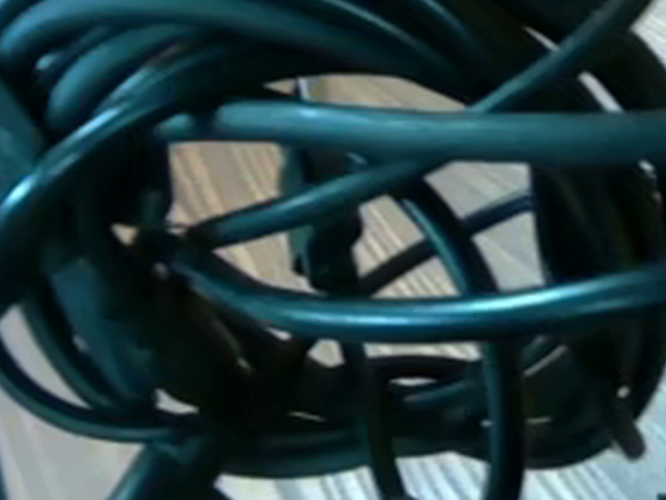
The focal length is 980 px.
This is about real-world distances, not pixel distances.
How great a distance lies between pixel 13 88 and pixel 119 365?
1.39 inches

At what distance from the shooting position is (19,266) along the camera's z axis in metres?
0.112

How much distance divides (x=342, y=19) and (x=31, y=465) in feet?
1.976

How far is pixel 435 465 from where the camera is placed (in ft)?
1.347

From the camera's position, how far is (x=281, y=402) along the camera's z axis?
5.20 inches

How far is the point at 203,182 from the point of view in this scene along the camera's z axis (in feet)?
2.106

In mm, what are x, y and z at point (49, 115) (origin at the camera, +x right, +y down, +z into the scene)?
(-28, -14, 108)

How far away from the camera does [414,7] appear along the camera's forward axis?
0.303ft

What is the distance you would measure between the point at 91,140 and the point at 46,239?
12mm

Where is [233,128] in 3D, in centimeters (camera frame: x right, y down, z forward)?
(-0.9, -1.2, 10.1)

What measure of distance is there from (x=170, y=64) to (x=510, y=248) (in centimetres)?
33.6

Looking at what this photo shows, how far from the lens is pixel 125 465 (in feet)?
1.893

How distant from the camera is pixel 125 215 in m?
0.111

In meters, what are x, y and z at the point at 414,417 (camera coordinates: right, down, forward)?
(0.011, 0.021, 0.125)

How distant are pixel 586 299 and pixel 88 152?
0.170 ft

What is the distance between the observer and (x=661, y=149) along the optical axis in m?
0.079

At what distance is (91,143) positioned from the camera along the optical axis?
4.09 inches
